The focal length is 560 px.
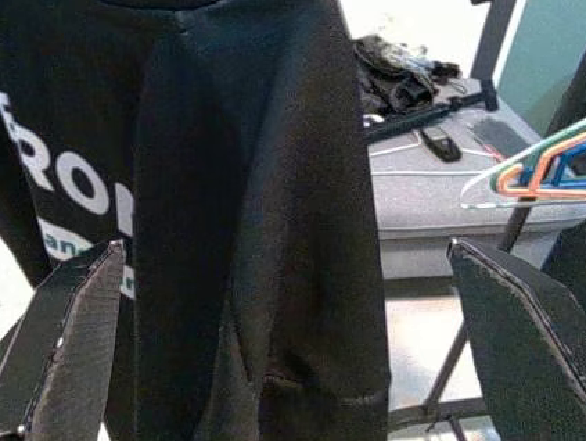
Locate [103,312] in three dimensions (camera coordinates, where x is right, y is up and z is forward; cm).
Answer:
(-3.4, -1.6, 9.6)

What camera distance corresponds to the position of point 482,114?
3.779 ft

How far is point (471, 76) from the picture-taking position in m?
1.33

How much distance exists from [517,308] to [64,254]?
310mm

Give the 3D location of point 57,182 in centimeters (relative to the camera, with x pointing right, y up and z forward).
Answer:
(-13.4, 2.2, 30.3)

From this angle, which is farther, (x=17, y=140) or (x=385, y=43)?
(x=385, y=43)

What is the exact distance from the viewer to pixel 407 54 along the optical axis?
1.07 metres

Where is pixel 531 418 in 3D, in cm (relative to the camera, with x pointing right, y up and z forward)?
(3.5, -2.9, 8.8)

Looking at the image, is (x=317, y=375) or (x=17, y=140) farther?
(x=17, y=140)

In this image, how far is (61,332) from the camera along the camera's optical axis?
0.08m

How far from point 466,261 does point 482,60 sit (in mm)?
1329

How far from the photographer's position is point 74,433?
0.08m

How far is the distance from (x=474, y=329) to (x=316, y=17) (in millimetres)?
80

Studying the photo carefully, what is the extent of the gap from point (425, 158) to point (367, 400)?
0.90 meters

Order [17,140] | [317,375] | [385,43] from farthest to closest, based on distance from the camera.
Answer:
[385,43], [17,140], [317,375]

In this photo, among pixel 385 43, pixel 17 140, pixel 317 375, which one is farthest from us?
pixel 385 43

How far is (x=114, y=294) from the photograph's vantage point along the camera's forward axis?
0.10 meters

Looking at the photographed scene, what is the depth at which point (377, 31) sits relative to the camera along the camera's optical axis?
108.8 centimetres

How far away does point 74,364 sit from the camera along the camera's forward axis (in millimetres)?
79

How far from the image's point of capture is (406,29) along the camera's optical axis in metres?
1.23

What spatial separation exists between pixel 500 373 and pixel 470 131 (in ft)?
3.54

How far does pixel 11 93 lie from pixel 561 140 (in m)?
0.44
